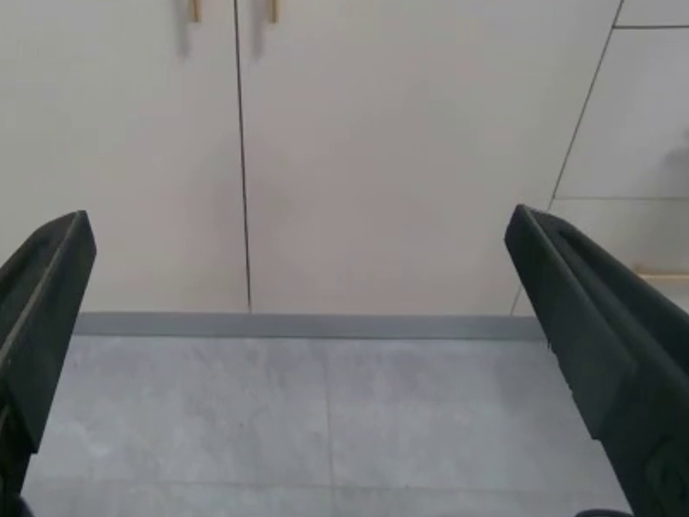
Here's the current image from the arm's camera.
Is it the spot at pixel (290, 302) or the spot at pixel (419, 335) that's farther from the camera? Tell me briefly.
The spot at pixel (419, 335) is more distant.
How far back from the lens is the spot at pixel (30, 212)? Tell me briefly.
That's 705mm.
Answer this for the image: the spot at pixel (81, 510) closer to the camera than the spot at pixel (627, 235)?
yes
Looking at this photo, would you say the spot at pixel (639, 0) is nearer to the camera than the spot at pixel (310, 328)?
yes
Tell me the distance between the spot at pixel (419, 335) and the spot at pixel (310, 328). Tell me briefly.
I'd say 189mm.
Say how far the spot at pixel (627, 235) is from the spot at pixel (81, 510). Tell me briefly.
I'd say 832mm.
